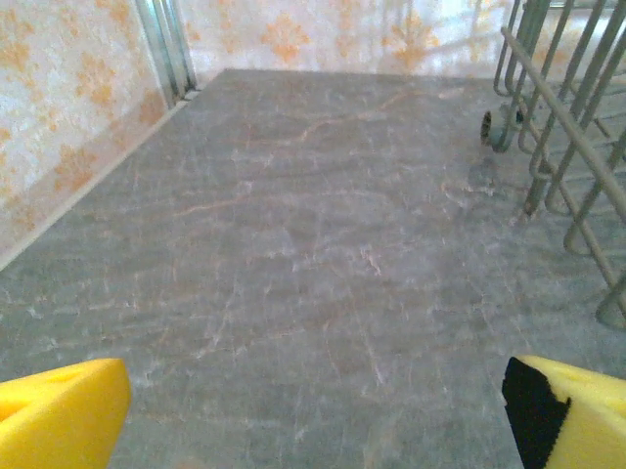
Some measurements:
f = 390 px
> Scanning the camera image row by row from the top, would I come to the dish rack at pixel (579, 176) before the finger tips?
yes
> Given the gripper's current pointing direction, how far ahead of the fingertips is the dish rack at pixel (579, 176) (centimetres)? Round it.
19
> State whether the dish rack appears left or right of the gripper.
right
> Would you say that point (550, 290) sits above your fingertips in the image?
yes
